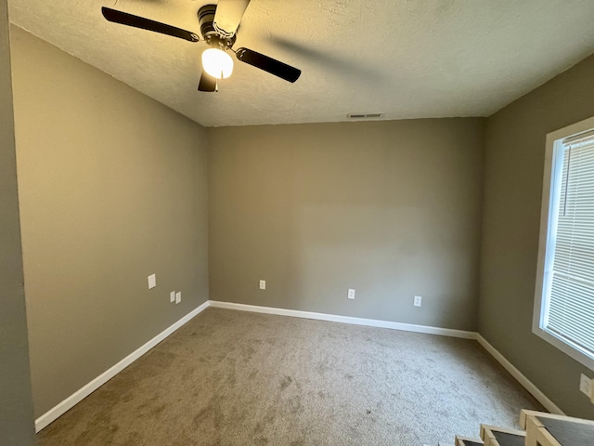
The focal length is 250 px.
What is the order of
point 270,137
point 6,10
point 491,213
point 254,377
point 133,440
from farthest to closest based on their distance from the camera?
point 270,137 → point 491,213 → point 254,377 → point 133,440 → point 6,10

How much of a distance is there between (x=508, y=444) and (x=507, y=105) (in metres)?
2.67

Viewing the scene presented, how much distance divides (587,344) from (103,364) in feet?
11.4

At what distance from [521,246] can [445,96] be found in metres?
1.48

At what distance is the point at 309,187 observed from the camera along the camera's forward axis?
3135mm

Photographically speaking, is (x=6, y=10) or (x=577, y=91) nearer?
(x=6, y=10)

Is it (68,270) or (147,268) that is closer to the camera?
(68,270)

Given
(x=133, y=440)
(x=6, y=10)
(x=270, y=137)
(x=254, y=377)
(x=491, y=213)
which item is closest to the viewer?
(x=6, y=10)

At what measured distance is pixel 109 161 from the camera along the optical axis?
203 centimetres

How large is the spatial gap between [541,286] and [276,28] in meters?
2.65

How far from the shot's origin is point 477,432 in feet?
5.49

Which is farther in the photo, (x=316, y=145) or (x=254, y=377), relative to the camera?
(x=316, y=145)

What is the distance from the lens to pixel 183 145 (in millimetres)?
2896

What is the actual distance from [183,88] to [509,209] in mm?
3159

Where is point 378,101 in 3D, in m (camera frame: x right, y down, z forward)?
(0.78, -1.17, 2.41)

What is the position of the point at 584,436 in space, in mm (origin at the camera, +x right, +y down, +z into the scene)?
(1130, 838, 984)

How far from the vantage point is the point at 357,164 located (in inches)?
118

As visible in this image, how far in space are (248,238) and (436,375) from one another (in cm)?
248

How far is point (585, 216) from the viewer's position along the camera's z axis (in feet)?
5.48

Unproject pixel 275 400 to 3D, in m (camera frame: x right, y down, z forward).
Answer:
(-0.17, 1.34, 1.90)

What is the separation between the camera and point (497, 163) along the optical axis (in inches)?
98.1

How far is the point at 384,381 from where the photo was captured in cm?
214

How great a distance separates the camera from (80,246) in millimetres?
1835
